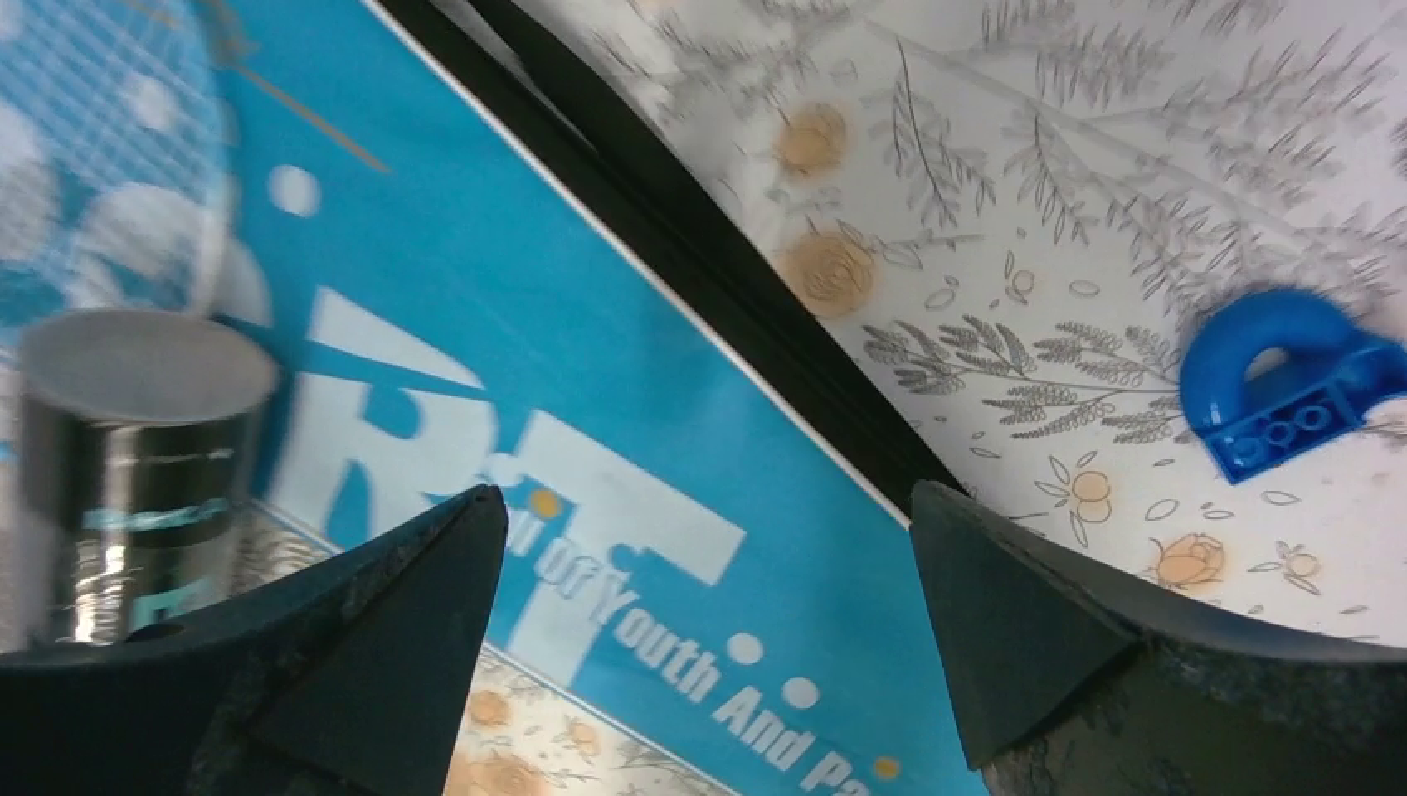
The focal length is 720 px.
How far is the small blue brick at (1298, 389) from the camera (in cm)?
18.7
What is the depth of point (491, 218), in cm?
22.6
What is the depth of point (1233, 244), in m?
0.191
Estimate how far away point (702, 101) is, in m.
0.213
